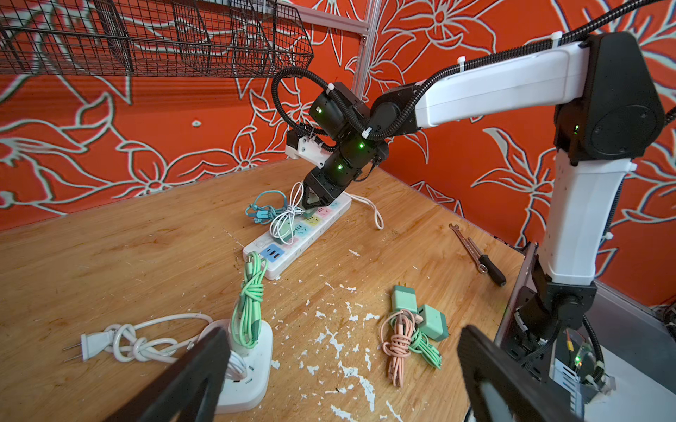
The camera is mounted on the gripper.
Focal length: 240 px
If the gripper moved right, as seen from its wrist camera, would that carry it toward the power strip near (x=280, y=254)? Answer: No.
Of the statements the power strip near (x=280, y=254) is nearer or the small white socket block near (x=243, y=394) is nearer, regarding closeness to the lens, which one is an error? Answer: The power strip is nearer.
